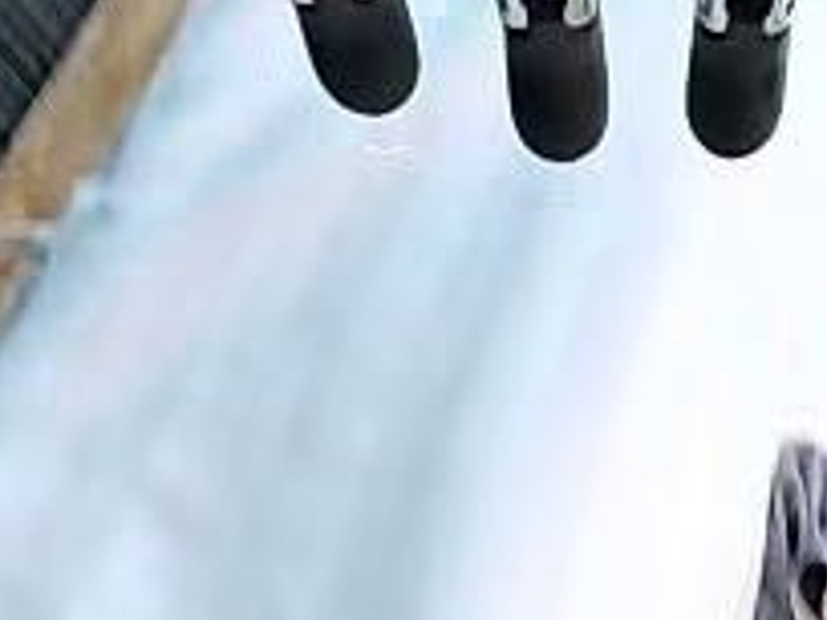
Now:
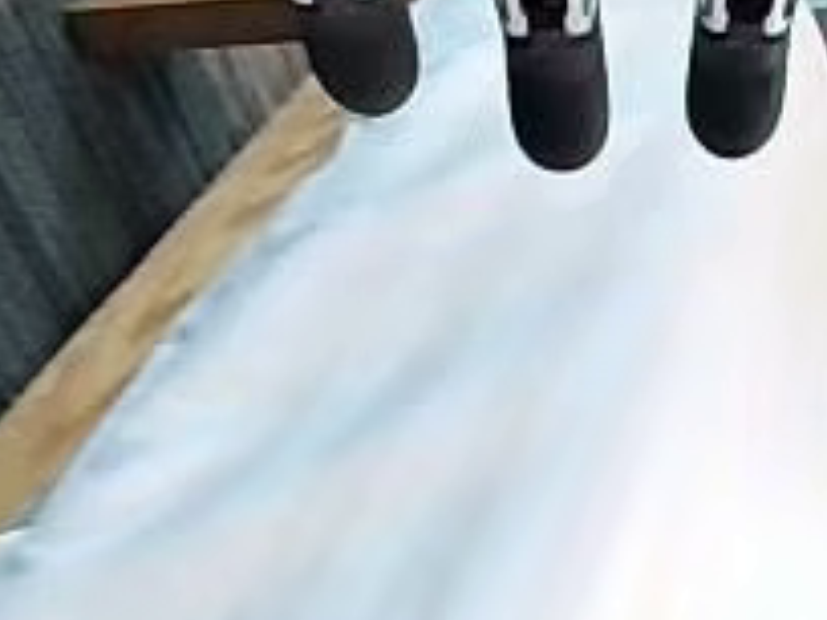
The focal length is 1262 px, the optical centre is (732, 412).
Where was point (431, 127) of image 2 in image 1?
out of view
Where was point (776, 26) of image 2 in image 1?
on the gripper
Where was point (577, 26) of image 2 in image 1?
on the gripper
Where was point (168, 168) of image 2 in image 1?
out of view
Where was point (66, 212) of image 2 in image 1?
out of view
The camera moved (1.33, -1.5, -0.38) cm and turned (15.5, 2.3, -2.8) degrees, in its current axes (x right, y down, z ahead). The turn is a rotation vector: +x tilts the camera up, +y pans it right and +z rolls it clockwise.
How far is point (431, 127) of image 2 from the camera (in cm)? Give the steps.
In image 1: out of view, so can't triangulate
Estimated depth ≈ 64.2 cm
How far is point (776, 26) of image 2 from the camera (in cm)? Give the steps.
In image 1: it moves with the camera, so can't triangulate
Estimated depth ≈ 16.3 cm
